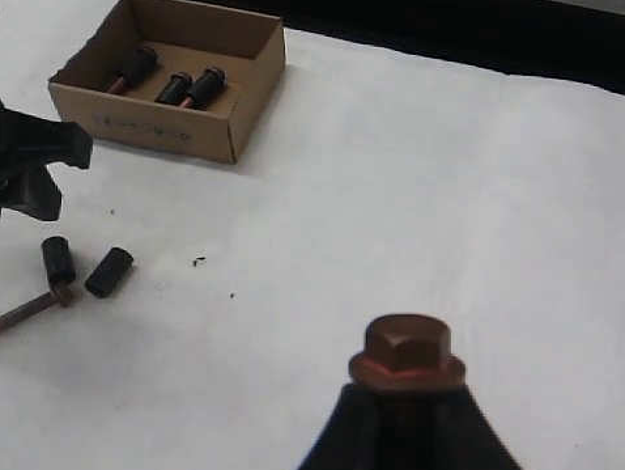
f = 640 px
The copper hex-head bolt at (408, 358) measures 1.6 cm across.
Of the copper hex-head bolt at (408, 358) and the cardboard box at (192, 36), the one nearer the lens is the copper hex-head bolt.
